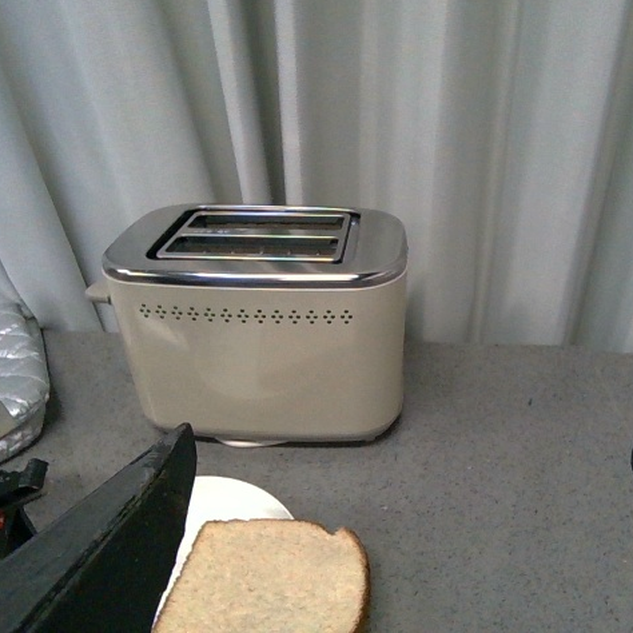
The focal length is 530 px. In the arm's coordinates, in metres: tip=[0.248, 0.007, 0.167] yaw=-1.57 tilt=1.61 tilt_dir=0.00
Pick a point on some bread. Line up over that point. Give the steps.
Bread: pixel (266, 580)
Going straight down, the gripper lands: below the image
Gap right in the image ≈ -0.078 m
Gap up in the image ≈ 0.152 m
Image right, in the arm's axes = (cos(yaw), sin(yaw)) = (cos(-1.57), sin(-1.57)) = (0.001, -1.000)
Image up, in the arm's axes = (-sin(yaw), cos(yaw)) = (1.000, 0.001)
Move = gap right * image right + gap up * image up = -0.078 * (0.001, -1.000) + 0.152 * (1.000, 0.001) = (0.152, 0.078) m
New position = tip + move = (0.248, 0.007) + (0.152, 0.078) = (0.400, 0.085) m
Length of the move = sqrt(0.152^2 + 0.078^2) = 0.171 m
Lined up already (within 0.02 m)? 0.171 >= 0.02, so no
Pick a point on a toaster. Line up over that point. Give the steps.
Toaster: pixel (258, 318)
Going straight down, the gripper lands: below the image
Gap right in the image ≈ -0.091 m
Gap up in the image ≈ 0.286 m
Image right, in the arm's axes = (cos(yaw), sin(yaw)) = (cos(-1.57), sin(-1.57)) = (0.001, -1.000)
Image up, in the arm's axes = (-sin(yaw), cos(yaw)) = (1.000, 0.001)
Move = gap right * image right + gap up * image up = -0.091 * (0.001, -1.000) + 0.286 * (1.000, 0.001) = (0.286, 0.091) m
New position = tip + move = (0.248, 0.007) + (0.286, 0.091) = (0.534, 0.098) m
Length of the move = sqrt(0.286^2 + 0.091^2) = 0.300 m
Lined up already (within 0.02 m)? 0.300 >= 0.02, so no
